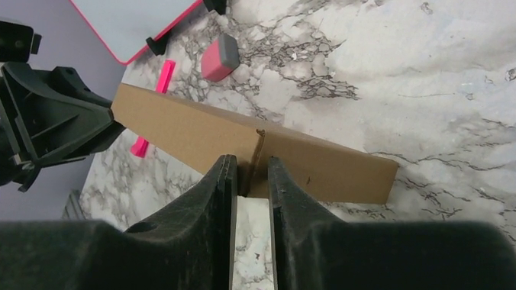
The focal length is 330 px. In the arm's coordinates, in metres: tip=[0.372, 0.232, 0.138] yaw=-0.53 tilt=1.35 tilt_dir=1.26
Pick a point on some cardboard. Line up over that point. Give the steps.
Cardboard: at (201, 132)
Going straight down, the gripper lands at: (253, 163)
Error right in the picture ≈ -0.035 m
Error up in the picture ≈ 0.022 m
Picture right, in the arm's axes = (cos(yaw), sin(yaw)) = (cos(-0.53), sin(-0.53)) = (0.863, -0.506)
Picture up, in the arm's axes = (-sin(yaw), cos(yaw)) = (0.506, 0.863)
Move = error right · picture right + error up · picture up = -0.035 · (0.863, -0.506) + 0.022 · (0.506, 0.863) = (-0.019, 0.037) m
Target = tip + move = (0.372, 0.232) + (-0.019, 0.037) = (0.353, 0.269) m
Length of the move = √((-0.019)² + 0.037²) = 0.042 m
Lined up before moving (within 0.02 m)? 0.042 ≥ 0.02, so no
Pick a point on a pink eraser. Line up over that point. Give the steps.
Pink eraser: at (219, 61)
Going straight down, the gripper lands at: (253, 163)
Error right in the picture ≈ -0.165 m
Error up in the picture ≈ 0.170 m
Picture right, in the arm's axes = (cos(yaw), sin(yaw)) = (cos(-0.53), sin(-0.53)) = (0.863, -0.506)
Picture up, in the arm's axes = (-sin(yaw), cos(yaw)) = (0.506, 0.863)
Move = error right · picture right + error up · picture up = -0.165 · (0.863, -0.506) + 0.170 · (0.506, 0.863) = (-0.056, 0.230) m
Target = tip + move = (0.372, 0.232) + (-0.056, 0.230) = (0.316, 0.462) m
Length of the move = √((-0.056)² + 0.230²) = 0.237 m
Lined up before moving (within 0.02 m)? 0.237 ≥ 0.02, so no
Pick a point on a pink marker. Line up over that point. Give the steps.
Pink marker: at (138, 149)
Going straight down, the gripper lands at: (253, 163)
Error right in the picture ≈ -0.378 m
Error up in the picture ≈ 0.113 m
Picture right, in the arm's axes = (cos(yaw), sin(yaw)) = (cos(-0.53), sin(-0.53)) = (0.863, -0.506)
Picture up, in the arm's axes = (-sin(yaw), cos(yaw)) = (0.506, 0.863)
Move = error right · picture right + error up · picture up = -0.378 · (0.863, -0.506) + 0.113 · (0.506, 0.863) = (-0.269, 0.289) m
Target = tip + move = (0.372, 0.232) + (-0.269, 0.289) = (0.103, 0.521) m
Length of the move = √((-0.269)² + 0.289²) = 0.395 m
Lined up before moving (within 0.02 m)? 0.395 ≥ 0.02, so no
